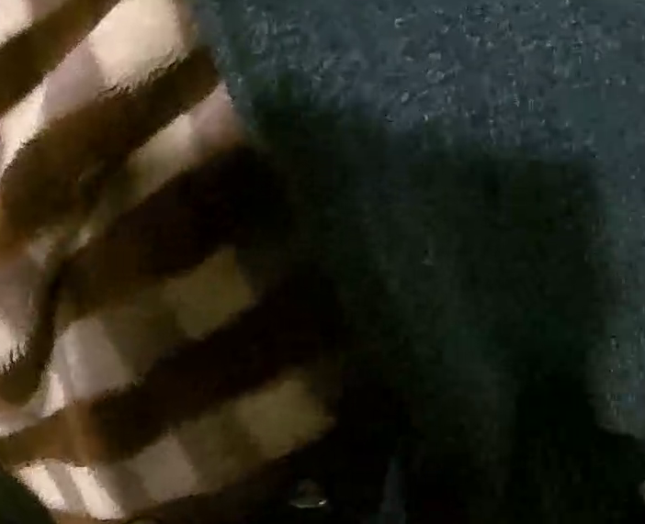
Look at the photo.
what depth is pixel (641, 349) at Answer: 10.5 centimetres.
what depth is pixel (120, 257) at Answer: 10.4 centimetres.
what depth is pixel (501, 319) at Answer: 10.2 centimetres.
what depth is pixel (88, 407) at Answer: 10.6 centimetres.
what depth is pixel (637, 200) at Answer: 10.2 centimetres.
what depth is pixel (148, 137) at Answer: 10.3 centimetres.
